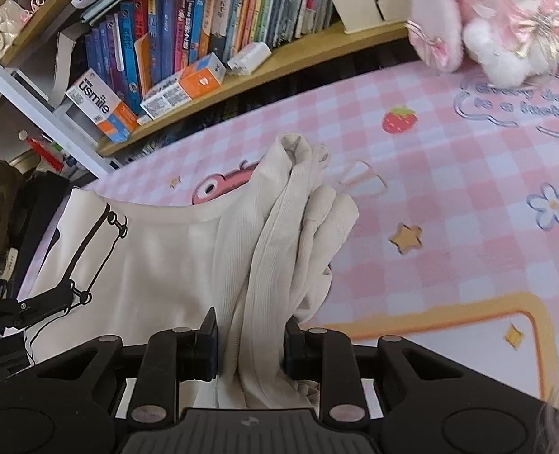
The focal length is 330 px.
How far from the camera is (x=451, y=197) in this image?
247mm

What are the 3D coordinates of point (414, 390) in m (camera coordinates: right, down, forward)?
(0.029, 0.034, 0.061)

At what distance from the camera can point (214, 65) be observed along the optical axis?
472 millimetres

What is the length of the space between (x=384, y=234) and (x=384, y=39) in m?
0.27

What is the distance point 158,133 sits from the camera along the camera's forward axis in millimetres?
615

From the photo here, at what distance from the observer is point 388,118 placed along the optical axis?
0.33m

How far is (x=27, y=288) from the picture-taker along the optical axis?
21.27 inches

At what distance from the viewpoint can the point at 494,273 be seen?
198mm

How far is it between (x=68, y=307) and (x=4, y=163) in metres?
0.57

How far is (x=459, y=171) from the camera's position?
0.26m

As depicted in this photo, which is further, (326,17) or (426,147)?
(326,17)

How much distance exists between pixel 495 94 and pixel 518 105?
0.098 ft

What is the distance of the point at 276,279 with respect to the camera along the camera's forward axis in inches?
4.60

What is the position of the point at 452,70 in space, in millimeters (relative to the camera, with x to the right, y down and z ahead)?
(194, -172, 311)

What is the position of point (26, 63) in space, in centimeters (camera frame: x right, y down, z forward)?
(-47.9, -32.8, 46.5)

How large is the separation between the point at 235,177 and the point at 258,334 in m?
0.30

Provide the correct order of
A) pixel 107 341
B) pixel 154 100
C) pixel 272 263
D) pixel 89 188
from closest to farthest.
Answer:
pixel 107 341, pixel 272 263, pixel 154 100, pixel 89 188

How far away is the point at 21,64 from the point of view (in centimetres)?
44.9

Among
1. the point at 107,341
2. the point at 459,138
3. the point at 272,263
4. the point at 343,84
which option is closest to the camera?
the point at 107,341

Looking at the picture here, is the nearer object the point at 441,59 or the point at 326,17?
the point at 441,59

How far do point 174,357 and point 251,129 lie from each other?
39.4 cm

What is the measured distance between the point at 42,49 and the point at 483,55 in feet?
2.41

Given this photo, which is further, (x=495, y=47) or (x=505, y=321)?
(x=495, y=47)
